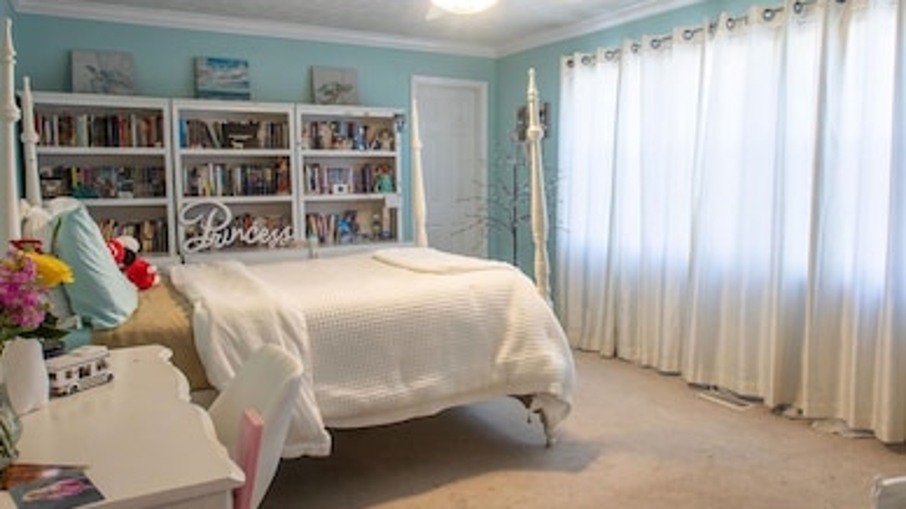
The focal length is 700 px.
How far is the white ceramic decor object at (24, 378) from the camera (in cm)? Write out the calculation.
Edge pixels: (17, 338), (30, 413)
Real span ≈ 16.8 cm
Span in the image = √((30 - 17)² + (413 - 338)²) = 76 px
Distance = focal length · real span / span in the image = 700 · 16.8 / 76 = 154.7 cm
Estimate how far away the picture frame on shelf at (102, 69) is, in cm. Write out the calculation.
Edge pixels: (70, 70), (134, 74)
Real span ≈ 42.1 cm
Span in the image = √((134 - 70)² + (74 - 70)²) = 64 px
Distance = focal length · real span / span in the image = 700 · 42.1 / 64 = 460.5 cm
